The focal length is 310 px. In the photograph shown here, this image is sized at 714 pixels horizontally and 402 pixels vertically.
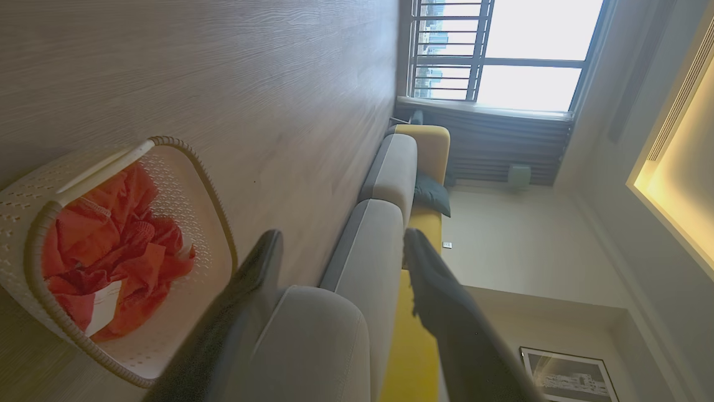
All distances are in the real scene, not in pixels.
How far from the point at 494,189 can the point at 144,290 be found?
4.240 metres

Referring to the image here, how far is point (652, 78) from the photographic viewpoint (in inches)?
114.67

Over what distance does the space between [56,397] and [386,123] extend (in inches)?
123.62

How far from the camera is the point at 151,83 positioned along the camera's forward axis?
503 millimetres

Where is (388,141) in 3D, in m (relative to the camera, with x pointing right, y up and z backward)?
(0.293, 0.563, -2.897)

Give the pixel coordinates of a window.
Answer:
(515, 42)

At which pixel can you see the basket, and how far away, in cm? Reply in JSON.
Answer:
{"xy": [12, 229], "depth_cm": 25.5}

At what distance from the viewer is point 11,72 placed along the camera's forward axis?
316 mm

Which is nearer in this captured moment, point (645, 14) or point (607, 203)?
point (645, 14)

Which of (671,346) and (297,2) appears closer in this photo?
(297,2)

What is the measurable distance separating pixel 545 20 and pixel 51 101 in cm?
418.2

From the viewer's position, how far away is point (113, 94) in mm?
440

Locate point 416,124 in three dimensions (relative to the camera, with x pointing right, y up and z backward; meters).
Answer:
(0.669, 0.868, -3.510)

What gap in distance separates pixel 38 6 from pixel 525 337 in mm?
3344

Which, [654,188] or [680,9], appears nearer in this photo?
[680,9]

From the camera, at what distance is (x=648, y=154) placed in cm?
298.0

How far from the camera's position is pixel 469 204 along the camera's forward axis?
3769 mm

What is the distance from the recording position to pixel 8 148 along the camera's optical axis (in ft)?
1.056

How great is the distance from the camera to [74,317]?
0.317 m
